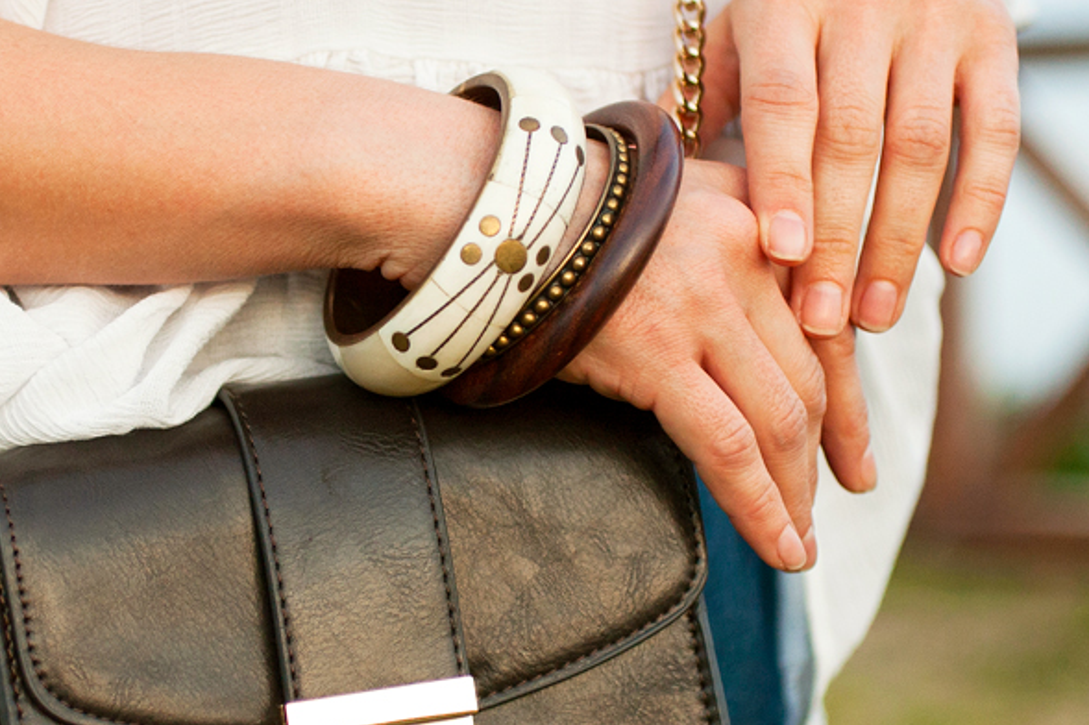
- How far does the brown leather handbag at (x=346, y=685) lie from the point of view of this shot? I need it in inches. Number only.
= 19.3
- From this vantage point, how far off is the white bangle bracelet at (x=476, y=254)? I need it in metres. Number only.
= 0.482
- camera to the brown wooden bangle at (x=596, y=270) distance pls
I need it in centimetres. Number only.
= 48.5
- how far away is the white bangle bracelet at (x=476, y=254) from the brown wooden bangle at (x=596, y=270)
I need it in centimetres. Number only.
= 2.9
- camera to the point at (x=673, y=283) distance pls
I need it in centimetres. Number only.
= 50.6
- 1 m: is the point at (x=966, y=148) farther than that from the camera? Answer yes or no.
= No.
